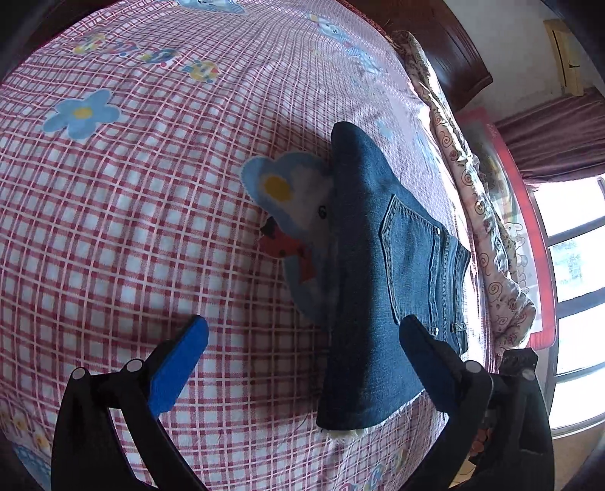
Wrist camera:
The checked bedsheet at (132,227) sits 10cm from the camera.
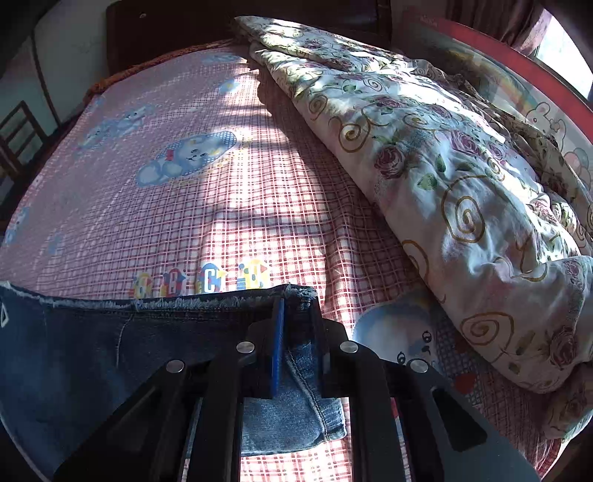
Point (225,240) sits 25cm from the camera.
